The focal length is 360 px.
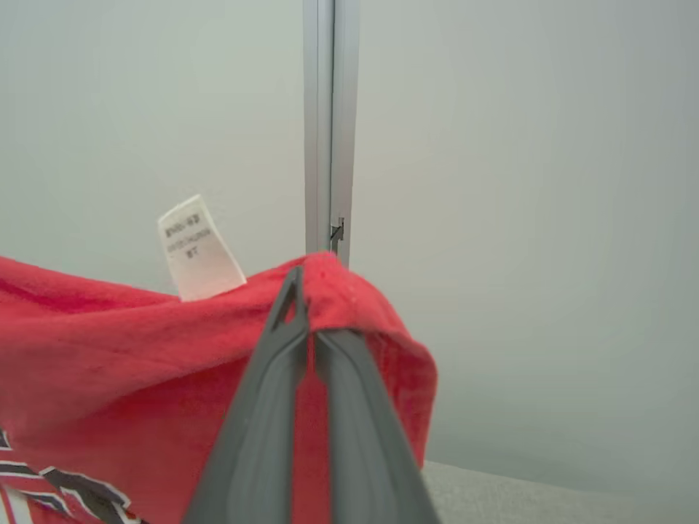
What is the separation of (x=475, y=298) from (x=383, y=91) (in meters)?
0.310

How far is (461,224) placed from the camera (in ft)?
1.618

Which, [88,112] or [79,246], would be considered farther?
[79,246]

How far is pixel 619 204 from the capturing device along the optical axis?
0.445m

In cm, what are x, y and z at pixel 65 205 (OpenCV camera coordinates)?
(-54.5, -10.9, 62.5)

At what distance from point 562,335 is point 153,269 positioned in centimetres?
68.2

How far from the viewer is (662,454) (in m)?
0.557

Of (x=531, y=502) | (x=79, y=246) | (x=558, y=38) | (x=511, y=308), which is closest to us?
(x=531, y=502)

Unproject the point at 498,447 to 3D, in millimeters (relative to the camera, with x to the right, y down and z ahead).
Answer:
(250, 314, 621)

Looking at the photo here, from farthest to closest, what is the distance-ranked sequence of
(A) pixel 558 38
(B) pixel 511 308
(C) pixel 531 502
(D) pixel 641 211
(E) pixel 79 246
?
1. (E) pixel 79 246
2. (B) pixel 511 308
3. (D) pixel 641 211
4. (A) pixel 558 38
5. (C) pixel 531 502

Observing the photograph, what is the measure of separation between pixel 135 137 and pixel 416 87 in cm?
44.1

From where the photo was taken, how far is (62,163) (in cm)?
58.9

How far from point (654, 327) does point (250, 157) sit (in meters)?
0.601

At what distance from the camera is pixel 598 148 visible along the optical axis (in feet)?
1.401

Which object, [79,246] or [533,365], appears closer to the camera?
[533,365]

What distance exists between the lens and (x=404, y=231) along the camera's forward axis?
513 millimetres

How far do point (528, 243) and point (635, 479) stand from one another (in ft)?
1.417

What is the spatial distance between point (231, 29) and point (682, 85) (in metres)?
0.532

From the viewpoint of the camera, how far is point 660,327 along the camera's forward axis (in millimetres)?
490

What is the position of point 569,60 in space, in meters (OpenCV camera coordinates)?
(0.241, -0.221, 0.402)

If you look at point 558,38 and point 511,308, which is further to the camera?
point 511,308

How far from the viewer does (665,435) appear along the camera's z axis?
21.46 inches

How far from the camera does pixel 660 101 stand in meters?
0.398
